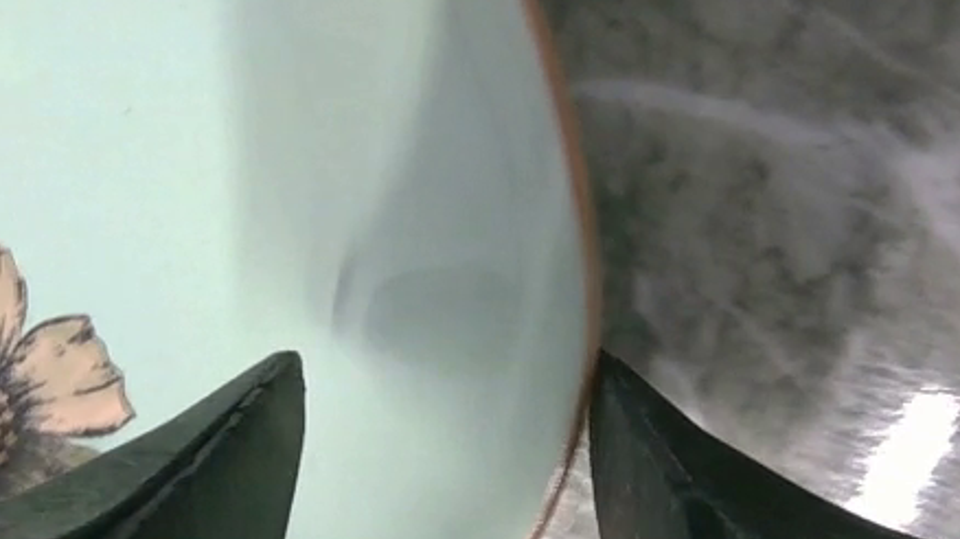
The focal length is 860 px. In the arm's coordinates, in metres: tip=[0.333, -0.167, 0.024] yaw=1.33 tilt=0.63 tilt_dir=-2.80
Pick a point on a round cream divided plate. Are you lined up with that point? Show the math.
Round cream divided plate: pixel (156, 86)
Where the gripper would land, going straight down: (461, 356)
Offset right in the picture ~ -0.062 m
Offset up in the picture ~ 0.046 m
Picture right, in the arm's axes = (cos(yaw), sin(yaw)) = (cos(1.33), sin(1.33)) = (0.238, 0.971)
Picture up, in the arm's axes = (-sin(yaw), cos(yaw)) = (-0.971, 0.238)
Move = offset right * picture right + offset up * picture up = -0.062 * (0.238, 0.971) + 0.046 * (-0.971, 0.238) = (-0.059, -0.049) m
Target = tip + move = (0.333, -0.167) + (-0.059, -0.049) = (0.274, -0.216) m
Length of the move = sqrt((-0.059)**2 + (-0.049)**2) = 0.077 m
Lined up (within 0.02 m)? 0.077 >= 0.02, so no
